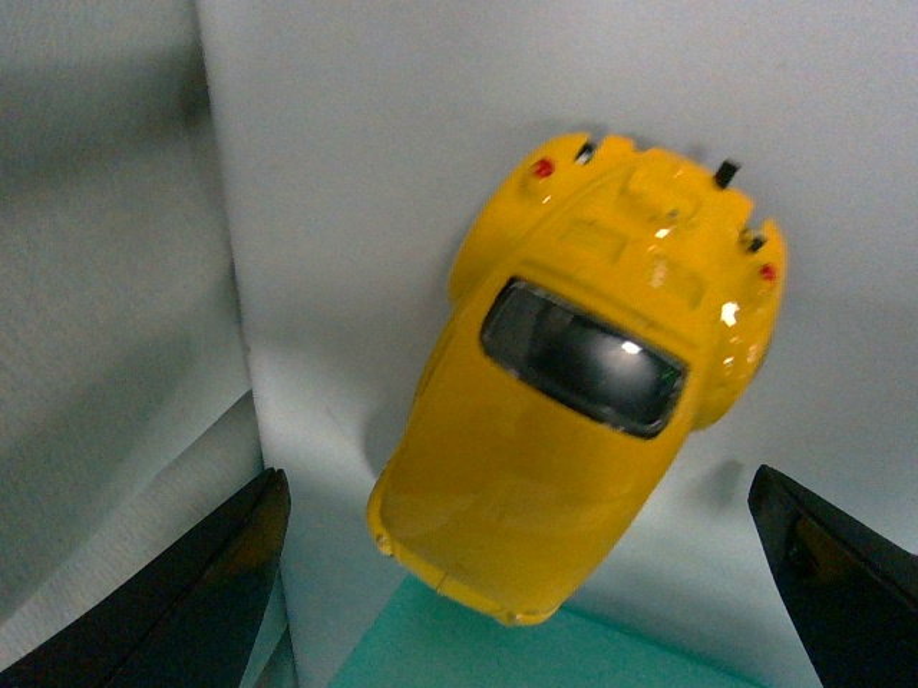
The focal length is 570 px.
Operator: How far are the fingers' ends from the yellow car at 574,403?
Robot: Approximately 3.3 cm.
